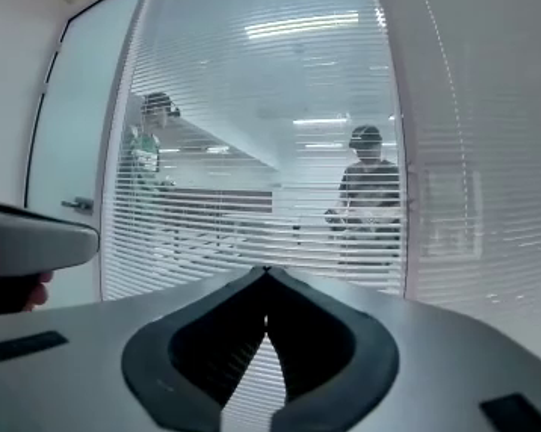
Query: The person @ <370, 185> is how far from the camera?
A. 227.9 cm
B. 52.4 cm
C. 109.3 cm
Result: B.
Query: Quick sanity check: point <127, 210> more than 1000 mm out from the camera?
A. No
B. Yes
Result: A.
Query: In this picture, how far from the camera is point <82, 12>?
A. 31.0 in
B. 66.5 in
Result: A.
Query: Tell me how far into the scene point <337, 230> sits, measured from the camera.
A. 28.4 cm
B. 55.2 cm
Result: B.
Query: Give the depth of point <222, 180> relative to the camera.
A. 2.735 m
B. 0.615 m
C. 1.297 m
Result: B.
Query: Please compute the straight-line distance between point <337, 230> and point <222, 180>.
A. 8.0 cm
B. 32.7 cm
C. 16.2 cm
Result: B.
